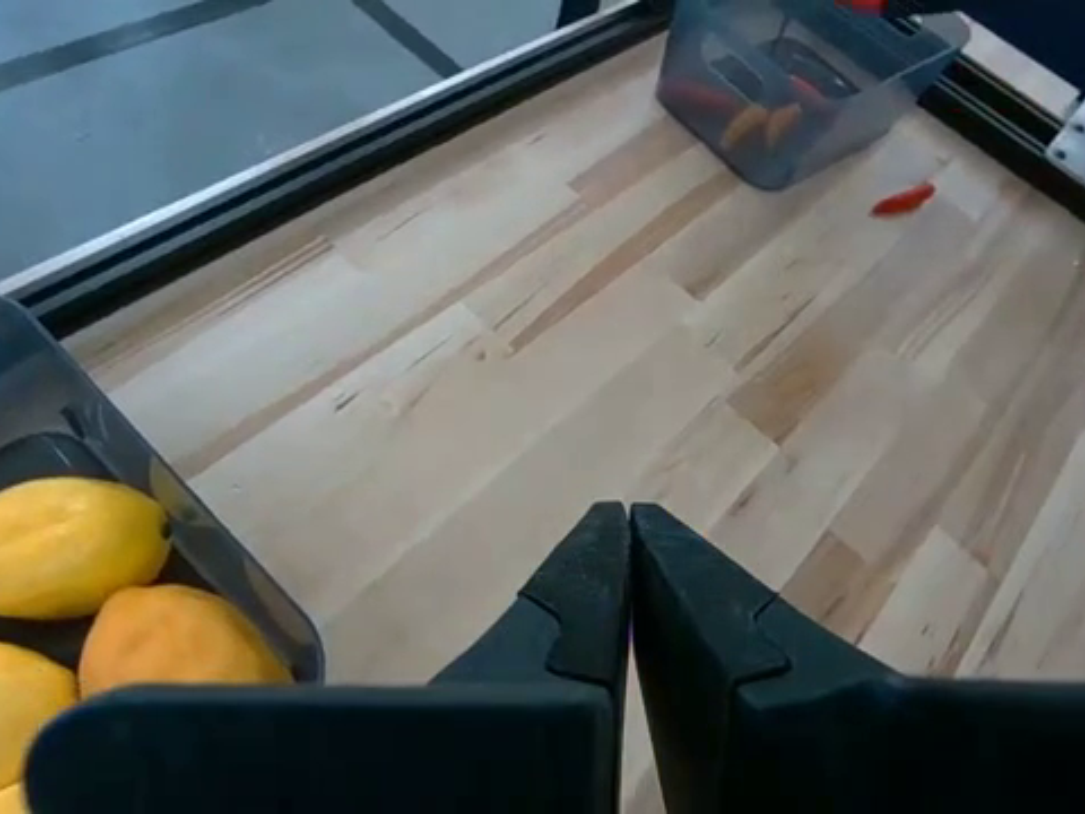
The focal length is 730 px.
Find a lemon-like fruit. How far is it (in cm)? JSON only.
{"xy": [62, 543], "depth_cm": 25.0}
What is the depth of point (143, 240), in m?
0.36
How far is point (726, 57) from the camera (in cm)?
46.4
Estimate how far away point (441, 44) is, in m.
1.91
